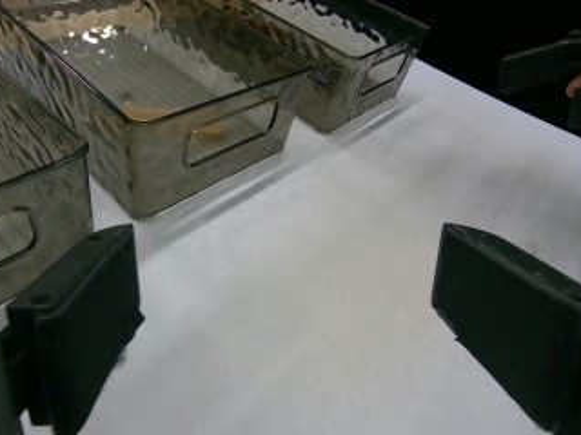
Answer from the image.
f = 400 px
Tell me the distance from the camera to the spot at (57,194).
0.175 metres.
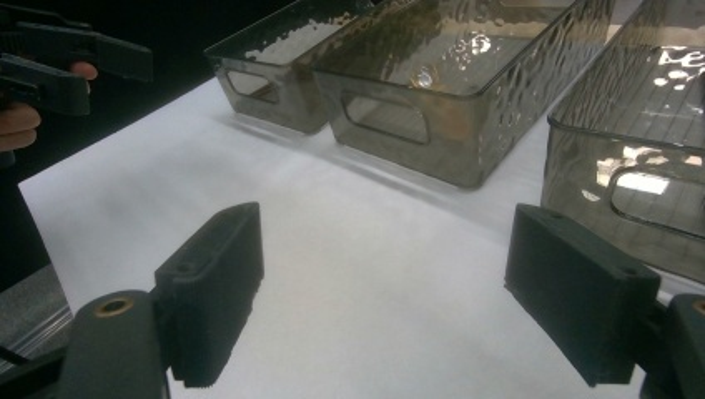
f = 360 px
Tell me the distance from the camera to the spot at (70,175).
0.434 metres.
